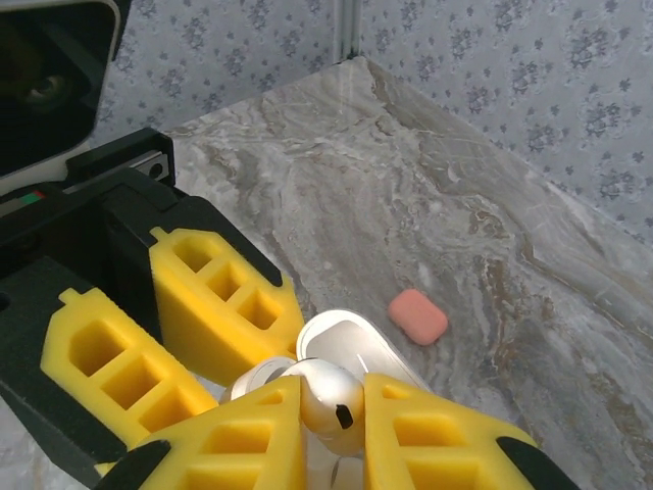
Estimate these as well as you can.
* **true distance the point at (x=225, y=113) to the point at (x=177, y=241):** 0.593 metres.
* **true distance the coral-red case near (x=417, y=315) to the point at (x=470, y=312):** 0.068 metres.
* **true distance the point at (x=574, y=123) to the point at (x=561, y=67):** 0.072 metres.
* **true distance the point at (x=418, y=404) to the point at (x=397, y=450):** 0.016 metres.
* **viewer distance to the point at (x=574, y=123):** 0.514 metres.
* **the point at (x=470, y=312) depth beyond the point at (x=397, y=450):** 0.376 metres.
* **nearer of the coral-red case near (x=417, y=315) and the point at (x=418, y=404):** The point at (x=418, y=404).
